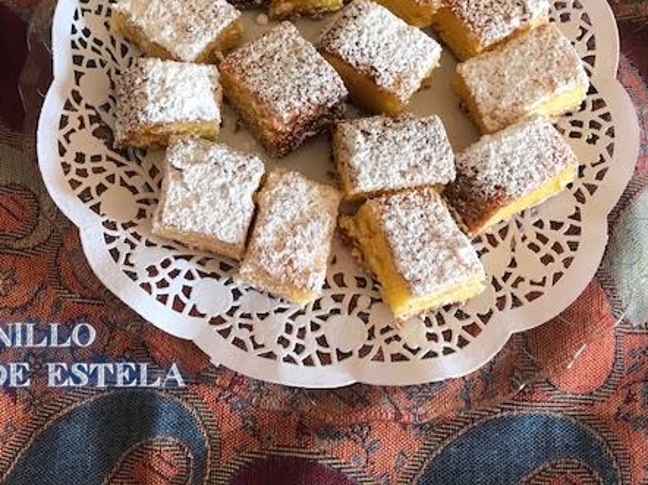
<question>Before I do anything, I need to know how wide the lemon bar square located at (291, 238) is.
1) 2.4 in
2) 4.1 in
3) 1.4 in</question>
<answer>3</answer>
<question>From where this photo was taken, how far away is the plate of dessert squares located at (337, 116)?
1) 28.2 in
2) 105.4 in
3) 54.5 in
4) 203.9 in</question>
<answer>1</answer>
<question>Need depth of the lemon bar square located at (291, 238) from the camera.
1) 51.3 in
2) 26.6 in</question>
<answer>2</answer>
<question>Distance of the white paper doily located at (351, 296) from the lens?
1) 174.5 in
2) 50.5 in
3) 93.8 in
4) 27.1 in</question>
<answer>4</answer>
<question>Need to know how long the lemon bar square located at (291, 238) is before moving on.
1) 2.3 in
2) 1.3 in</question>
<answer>1</answer>
